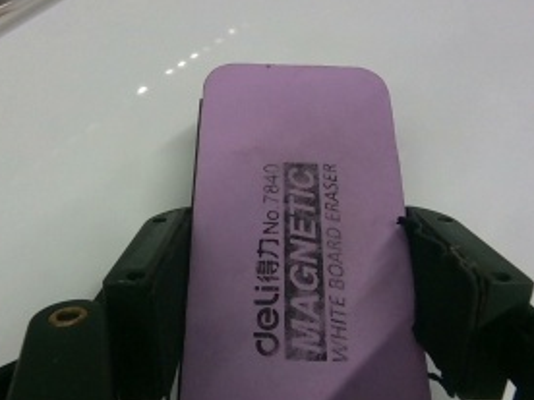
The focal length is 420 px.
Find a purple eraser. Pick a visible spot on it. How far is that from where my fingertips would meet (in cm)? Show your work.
Where the fingertips would meet: pixel (293, 254), depth ≈ 11.4 cm
Purple eraser: pixel (304, 381), depth ≈ 7.7 cm
Forward = object depth - fingertip depth = 7.7 - 11.4 = -3.7 cm
Right of the fingertips ≈ -0.1 cm
Down from the fingertips ≈ 2.1 cm
Total distance = √(forward² + right² + down²) = √((-3.7)² + (-0.1)² + 2.1²) = 4.3 cm
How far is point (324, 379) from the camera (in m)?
0.077
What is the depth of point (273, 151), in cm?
9.5
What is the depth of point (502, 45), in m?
0.155
